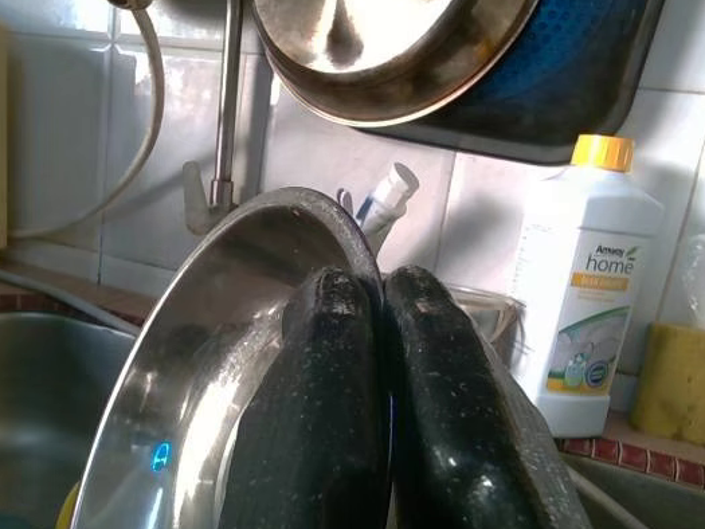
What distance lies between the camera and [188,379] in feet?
0.667

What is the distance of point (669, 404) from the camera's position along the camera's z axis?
0.458 m

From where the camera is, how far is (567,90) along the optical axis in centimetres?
42.8

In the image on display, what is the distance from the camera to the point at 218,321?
20.1cm

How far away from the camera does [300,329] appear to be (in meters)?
0.075

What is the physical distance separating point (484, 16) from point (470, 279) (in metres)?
0.228

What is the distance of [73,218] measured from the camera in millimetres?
612

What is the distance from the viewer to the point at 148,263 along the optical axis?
59.9cm

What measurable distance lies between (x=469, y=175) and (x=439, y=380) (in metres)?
0.458

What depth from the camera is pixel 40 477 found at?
1.639ft

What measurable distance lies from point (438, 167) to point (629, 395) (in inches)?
10.33

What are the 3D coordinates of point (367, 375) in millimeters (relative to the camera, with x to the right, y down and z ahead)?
(2, 14, 68)

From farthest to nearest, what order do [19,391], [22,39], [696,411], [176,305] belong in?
1. [22,39]
2. [19,391]
3. [696,411]
4. [176,305]

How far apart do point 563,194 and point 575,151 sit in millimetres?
43

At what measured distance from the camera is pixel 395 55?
417mm

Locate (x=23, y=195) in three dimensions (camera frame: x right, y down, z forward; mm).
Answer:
(-402, -84, 628)

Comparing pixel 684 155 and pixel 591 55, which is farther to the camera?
pixel 684 155

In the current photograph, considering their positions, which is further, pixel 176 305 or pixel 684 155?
pixel 684 155

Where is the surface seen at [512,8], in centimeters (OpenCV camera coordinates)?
(11.9, -19.1, 40.5)

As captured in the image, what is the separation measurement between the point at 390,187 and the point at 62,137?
41.4cm

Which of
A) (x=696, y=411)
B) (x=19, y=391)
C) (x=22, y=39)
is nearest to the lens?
(x=696, y=411)

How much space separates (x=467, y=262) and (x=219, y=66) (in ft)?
1.047

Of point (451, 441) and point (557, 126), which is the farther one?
point (557, 126)
